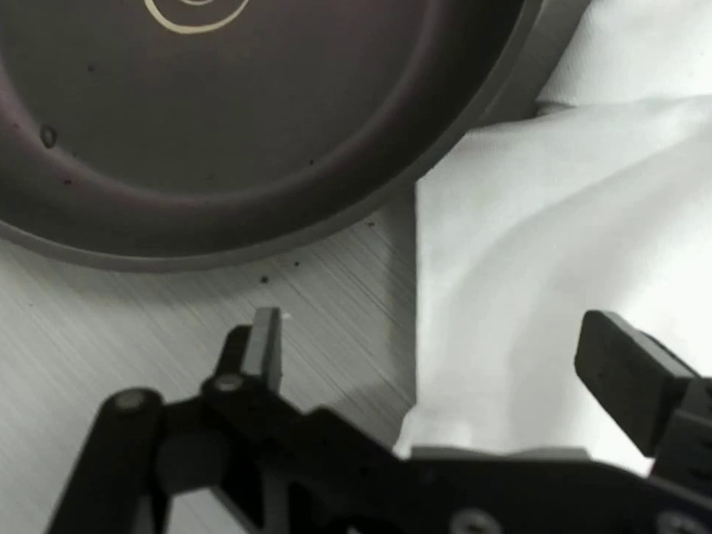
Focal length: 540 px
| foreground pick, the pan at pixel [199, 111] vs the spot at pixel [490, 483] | the spot at pixel [490, 483] |
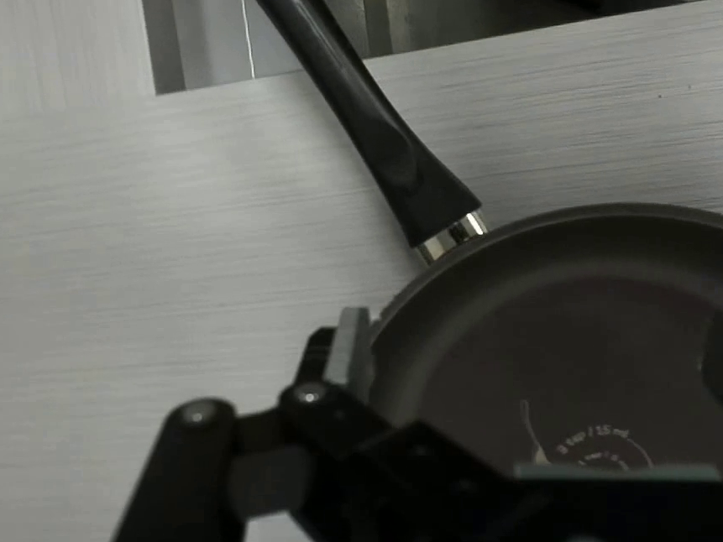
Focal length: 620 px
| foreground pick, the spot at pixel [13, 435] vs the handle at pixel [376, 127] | the handle at pixel [376, 127] |
